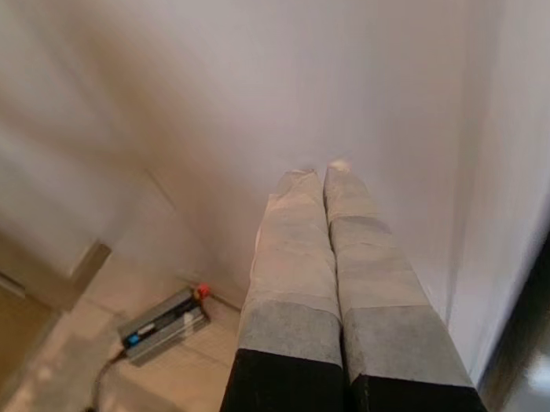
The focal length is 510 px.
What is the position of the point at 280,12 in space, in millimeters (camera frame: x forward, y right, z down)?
(337, 4, -130)

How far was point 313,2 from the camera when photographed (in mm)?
319

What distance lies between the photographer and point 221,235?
2.631ft

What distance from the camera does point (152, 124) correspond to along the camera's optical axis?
544mm

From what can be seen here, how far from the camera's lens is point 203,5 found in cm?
36.0

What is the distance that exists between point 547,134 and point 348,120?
144mm

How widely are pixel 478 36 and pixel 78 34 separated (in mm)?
342

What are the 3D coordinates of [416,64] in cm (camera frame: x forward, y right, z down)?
(32.7, 9.2, -9.2)

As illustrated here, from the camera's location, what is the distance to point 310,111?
417mm

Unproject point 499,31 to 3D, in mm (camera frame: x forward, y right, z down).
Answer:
(284, 127, -99)

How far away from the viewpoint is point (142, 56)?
17.45 inches

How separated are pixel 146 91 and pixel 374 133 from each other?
0.229 m

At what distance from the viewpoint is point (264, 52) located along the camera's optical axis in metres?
0.379

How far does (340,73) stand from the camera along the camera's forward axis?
1.193ft

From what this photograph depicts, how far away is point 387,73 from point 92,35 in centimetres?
26.7

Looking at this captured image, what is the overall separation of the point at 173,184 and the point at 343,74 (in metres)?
0.365

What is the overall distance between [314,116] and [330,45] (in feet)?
0.272

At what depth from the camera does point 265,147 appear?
0.497 m
